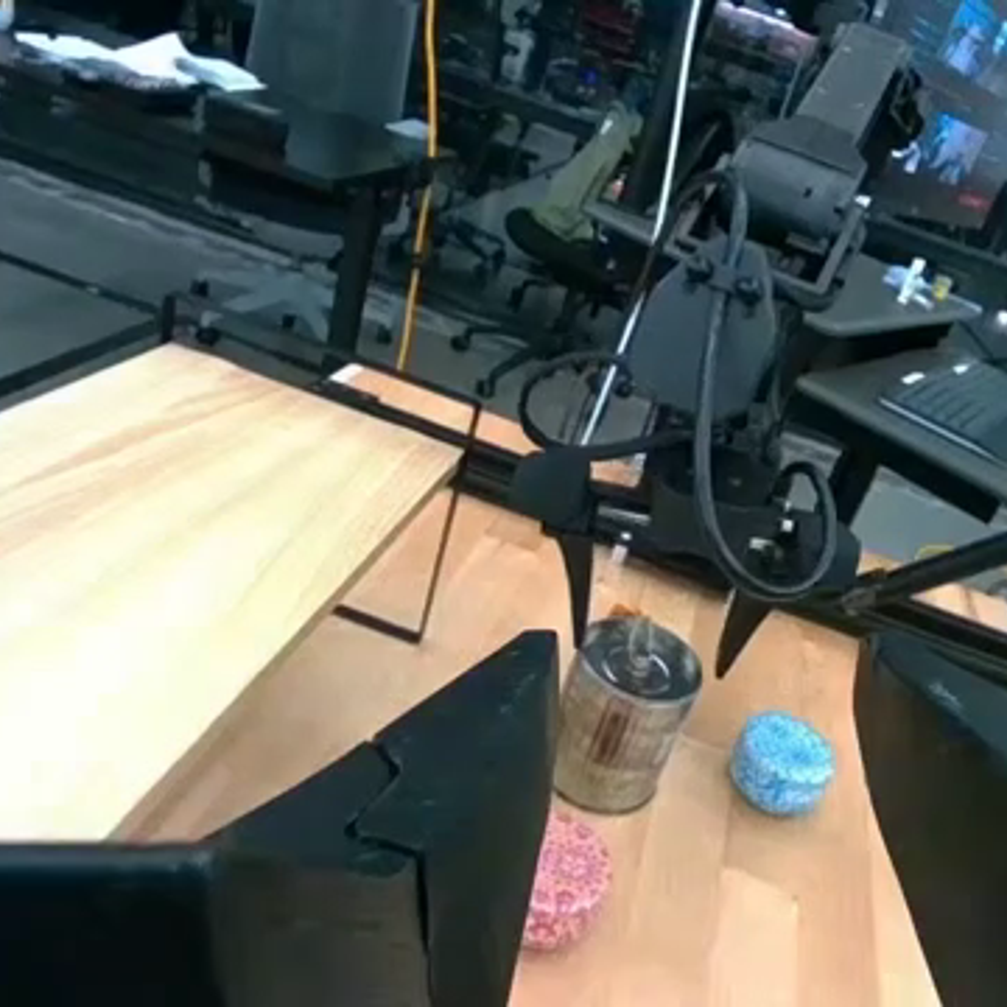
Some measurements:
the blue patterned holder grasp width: 2.3 in.
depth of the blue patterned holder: 22.0 in.
